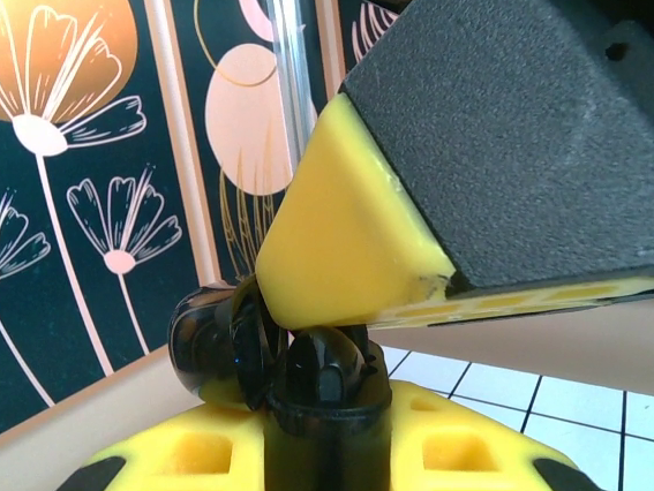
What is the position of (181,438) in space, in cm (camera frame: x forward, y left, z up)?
(7.1, 2.3, -3.0)

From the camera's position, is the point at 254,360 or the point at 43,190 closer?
the point at 254,360

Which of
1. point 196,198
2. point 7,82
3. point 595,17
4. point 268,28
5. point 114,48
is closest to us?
point 595,17

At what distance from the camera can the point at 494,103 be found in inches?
2.39

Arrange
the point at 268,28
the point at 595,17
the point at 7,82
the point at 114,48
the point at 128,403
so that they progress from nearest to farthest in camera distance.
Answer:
the point at 595,17
the point at 7,82
the point at 114,48
the point at 128,403
the point at 268,28

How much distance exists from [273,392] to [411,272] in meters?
0.03

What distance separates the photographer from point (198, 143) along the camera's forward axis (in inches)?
26.38

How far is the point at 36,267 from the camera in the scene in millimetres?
492

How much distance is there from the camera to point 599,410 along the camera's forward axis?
0.56 metres

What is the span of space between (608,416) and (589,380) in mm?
105

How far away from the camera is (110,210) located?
0.56 metres

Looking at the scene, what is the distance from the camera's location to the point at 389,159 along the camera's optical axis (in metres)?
0.06

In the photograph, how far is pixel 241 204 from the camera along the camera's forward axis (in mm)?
749

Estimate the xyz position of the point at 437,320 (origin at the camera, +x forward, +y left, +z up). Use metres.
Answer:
(0.095, -0.023, -0.016)

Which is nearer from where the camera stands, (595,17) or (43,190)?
(595,17)

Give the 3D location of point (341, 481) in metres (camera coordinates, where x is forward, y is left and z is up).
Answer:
(0.065, -0.002, -0.033)

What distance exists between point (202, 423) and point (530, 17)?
0.256 feet

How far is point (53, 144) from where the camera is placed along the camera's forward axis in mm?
501

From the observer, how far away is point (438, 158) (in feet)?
0.20

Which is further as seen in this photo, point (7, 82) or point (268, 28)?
point (268, 28)

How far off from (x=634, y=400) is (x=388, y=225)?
666 mm

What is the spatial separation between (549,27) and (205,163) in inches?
26.12

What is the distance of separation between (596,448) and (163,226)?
59.3 centimetres
